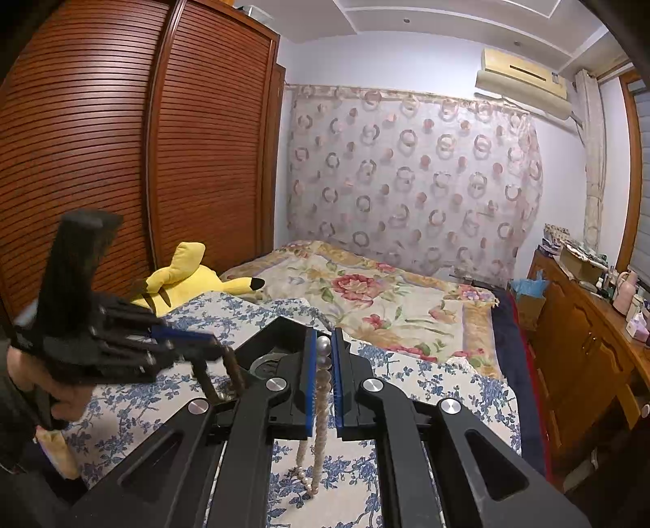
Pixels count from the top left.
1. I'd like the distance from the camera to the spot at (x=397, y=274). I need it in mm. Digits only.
1398
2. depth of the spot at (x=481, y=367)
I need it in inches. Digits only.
28.1
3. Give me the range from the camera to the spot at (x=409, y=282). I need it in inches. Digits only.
52.6
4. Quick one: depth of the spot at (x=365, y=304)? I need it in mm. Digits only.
1099
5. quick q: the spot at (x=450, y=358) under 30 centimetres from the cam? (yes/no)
no
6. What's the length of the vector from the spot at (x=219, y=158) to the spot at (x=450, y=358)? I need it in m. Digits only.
1.284
